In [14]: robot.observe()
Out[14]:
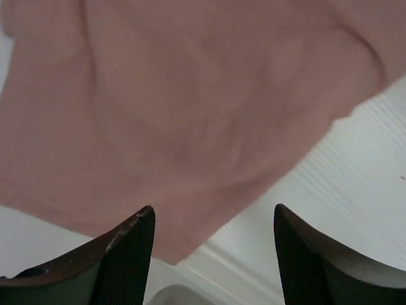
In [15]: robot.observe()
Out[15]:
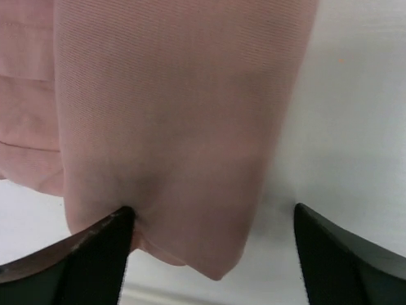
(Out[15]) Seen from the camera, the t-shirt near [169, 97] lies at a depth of 12 cm.
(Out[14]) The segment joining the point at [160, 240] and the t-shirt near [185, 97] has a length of 14 cm.
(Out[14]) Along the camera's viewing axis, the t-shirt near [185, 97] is 28 cm out.
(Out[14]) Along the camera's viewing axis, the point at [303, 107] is 28 cm out.
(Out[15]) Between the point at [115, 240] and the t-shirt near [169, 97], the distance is 6 cm.
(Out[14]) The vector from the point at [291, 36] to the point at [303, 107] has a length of 6 cm.
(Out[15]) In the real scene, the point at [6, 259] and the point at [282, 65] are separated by 30 cm, point to point.
